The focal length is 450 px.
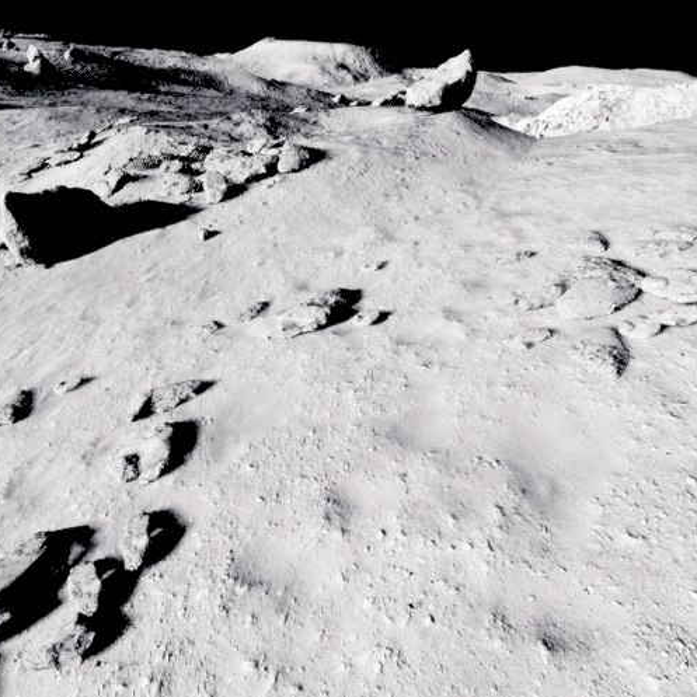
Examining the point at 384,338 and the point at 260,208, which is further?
the point at 260,208

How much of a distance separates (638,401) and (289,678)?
4468 mm

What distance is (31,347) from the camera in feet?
36.0

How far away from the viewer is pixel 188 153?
19826 mm

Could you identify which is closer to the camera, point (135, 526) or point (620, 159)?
point (135, 526)

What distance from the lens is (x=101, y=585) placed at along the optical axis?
4.83m

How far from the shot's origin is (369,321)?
8149 mm

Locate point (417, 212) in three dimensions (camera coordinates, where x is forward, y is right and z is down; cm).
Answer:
(1321, 210, -409)

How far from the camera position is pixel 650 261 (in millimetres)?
7381

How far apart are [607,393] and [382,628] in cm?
362

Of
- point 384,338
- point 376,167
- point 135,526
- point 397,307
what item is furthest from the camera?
point 376,167

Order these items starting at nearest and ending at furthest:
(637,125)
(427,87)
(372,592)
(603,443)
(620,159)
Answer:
(372,592), (603,443), (620,159), (637,125), (427,87)

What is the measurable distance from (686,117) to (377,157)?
1332 cm

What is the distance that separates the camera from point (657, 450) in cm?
432

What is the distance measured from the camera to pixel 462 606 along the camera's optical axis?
3740 mm

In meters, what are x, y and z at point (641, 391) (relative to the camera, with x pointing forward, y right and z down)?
(5.01, 3.45, 0.51)

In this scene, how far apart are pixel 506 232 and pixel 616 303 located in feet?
14.8

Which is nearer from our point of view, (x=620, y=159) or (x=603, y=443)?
(x=603, y=443)

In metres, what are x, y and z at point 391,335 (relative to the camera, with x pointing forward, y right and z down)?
(7.74, 0.78, -0.23)

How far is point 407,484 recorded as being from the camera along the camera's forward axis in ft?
16.2

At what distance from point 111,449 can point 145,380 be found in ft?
5.88

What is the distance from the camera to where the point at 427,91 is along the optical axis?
80.1 ft

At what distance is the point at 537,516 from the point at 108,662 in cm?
412
